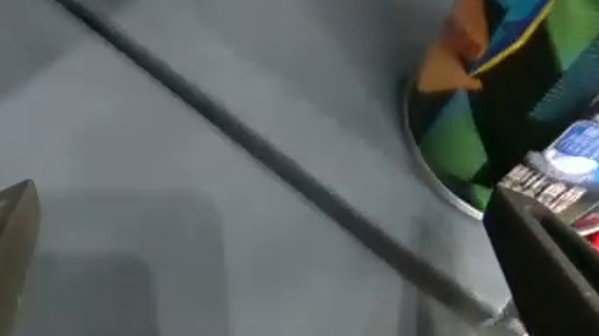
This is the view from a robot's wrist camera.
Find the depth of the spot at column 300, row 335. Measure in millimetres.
134 millimetres
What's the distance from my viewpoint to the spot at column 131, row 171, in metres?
0.151 metres
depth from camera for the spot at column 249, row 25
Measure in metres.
0.184 metres
